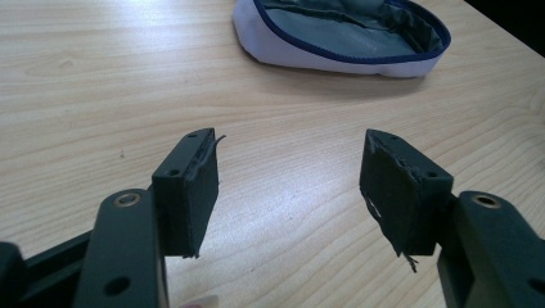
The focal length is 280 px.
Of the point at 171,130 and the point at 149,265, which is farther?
the point at 171,130

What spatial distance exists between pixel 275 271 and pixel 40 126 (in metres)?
0.164

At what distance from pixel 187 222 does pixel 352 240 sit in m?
0.128

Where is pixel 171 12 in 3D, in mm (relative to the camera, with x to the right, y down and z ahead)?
(-97, -136, 265)

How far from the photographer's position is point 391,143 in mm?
94

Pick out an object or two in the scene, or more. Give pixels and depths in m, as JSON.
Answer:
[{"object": "pencil case", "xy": [347, 32], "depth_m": 0.313}]

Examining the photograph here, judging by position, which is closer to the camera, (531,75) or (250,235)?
(250,235)

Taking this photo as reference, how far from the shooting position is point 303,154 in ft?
0.676

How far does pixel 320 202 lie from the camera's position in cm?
18.7

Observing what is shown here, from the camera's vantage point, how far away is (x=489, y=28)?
463 millimetres

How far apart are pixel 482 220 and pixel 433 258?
0.470 feet

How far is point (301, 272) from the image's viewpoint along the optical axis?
157mm

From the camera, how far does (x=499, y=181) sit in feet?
0.804

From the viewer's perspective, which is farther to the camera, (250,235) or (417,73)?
(417,73)

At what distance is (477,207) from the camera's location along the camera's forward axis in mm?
68

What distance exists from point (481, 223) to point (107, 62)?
242 millimetres

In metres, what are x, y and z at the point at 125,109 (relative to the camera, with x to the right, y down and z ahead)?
(-0.100, -0.030, 0.189)

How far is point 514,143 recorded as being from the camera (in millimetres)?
287
